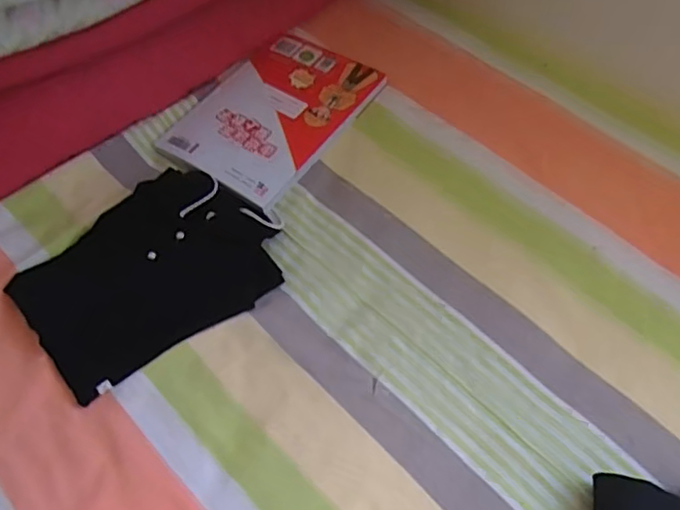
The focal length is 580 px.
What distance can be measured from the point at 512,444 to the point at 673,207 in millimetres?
322

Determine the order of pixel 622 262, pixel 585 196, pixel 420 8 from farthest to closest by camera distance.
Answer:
pixel 420 8 > pixel 585 196 > pixel 622 262

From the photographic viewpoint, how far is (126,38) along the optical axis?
673 mm

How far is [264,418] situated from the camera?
514 millimetres

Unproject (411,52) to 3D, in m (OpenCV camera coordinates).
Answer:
(0.091, -0.258, 0.736)

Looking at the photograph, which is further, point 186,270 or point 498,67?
point 498,67

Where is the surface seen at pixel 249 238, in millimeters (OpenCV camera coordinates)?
(-94, -17, 596)

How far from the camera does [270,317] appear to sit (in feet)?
1.83

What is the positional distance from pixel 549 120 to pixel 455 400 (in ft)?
1.15

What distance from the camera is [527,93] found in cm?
67.9

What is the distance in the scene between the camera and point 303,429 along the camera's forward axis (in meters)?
0.51

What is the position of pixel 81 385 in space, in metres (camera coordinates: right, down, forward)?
(-0.233, 0.118, 0.522)

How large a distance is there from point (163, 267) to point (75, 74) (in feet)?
0.87

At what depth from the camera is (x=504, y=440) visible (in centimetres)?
49.7

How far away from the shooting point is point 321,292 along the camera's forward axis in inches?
22.61

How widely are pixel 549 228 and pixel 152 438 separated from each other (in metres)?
0.43

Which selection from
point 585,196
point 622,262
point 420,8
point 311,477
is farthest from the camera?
point 420,8

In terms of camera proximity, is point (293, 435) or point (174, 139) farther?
point (174, 139)

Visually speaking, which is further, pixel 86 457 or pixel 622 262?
pixel 622 262

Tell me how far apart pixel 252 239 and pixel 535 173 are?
33.8cm

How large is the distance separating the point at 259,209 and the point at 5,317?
0.883 feet

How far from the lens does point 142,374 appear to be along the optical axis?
1.753 ft

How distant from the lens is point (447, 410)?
0.51 metres
